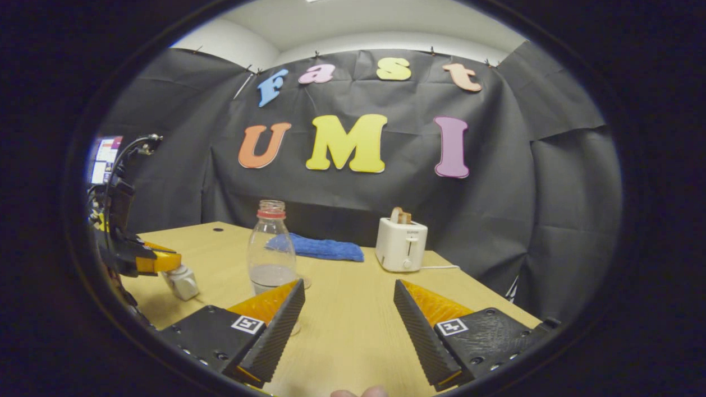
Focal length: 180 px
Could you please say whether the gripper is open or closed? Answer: The gripper is open, with a clear gap between its two jaws.
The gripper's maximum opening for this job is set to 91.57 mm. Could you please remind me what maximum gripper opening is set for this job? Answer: 91.57 mm
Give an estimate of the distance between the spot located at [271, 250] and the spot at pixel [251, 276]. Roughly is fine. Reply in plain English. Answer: The real-world distance between the spot located at [271, 250] and the spot at pixel [251, 276] is approximately 2 inches.
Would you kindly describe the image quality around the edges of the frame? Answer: The view is a wide fisheye circle with the edges and corners fading to black.
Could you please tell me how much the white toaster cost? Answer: Can't tell from the photo.
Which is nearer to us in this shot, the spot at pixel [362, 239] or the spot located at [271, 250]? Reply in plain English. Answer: Measured from the camera, the closer of the spot at pixel [362, 239] and the spot located at [271, 250] is the spot located at [271, 250].
